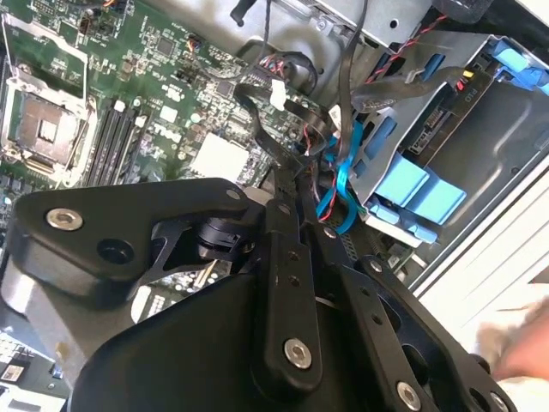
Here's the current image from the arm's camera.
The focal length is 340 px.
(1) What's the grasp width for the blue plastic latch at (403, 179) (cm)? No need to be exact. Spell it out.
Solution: Two centimetres.
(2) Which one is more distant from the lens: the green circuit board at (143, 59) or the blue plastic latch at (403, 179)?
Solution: The green circuit board.
